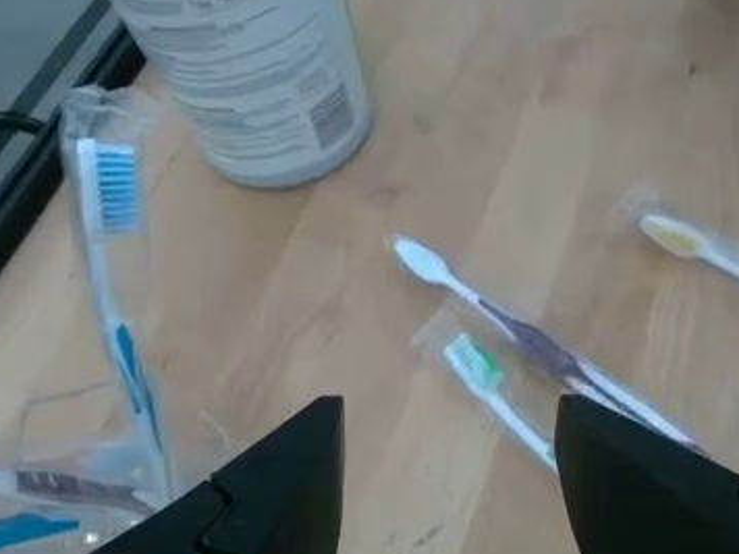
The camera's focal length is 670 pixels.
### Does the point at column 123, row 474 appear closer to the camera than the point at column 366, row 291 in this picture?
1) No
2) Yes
2)

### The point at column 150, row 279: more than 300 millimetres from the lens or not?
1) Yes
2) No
1)

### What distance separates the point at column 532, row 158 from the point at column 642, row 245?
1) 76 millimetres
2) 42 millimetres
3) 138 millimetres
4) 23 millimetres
1)

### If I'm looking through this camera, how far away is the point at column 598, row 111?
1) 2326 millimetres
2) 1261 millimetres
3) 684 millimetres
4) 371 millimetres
4)

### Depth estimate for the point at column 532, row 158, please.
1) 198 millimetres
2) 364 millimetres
2)

